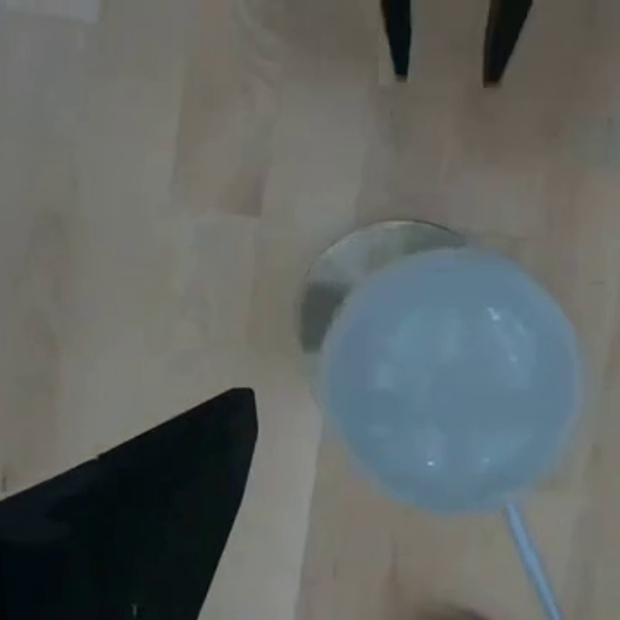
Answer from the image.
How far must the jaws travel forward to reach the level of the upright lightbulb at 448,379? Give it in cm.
1.3
